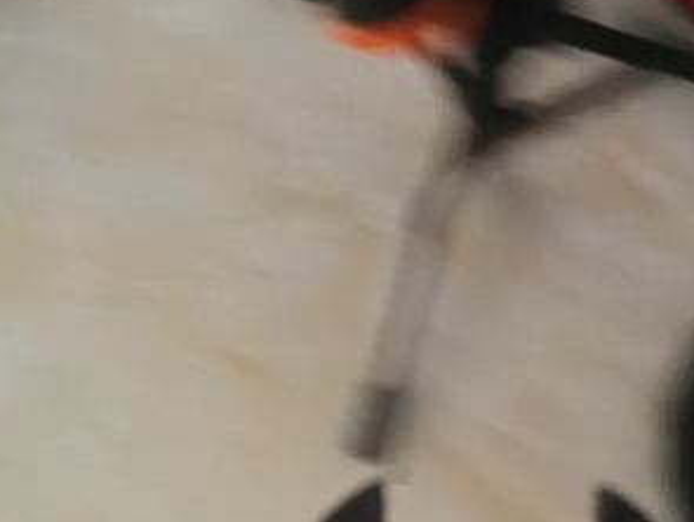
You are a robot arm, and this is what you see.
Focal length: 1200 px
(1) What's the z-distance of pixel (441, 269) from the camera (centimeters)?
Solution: 36.1
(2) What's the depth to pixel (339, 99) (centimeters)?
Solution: 39.7
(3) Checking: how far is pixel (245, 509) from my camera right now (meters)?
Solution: 0.324
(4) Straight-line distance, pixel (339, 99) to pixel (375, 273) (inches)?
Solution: 2.7
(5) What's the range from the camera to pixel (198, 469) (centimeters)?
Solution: 33.1
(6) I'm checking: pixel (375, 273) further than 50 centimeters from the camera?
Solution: No.
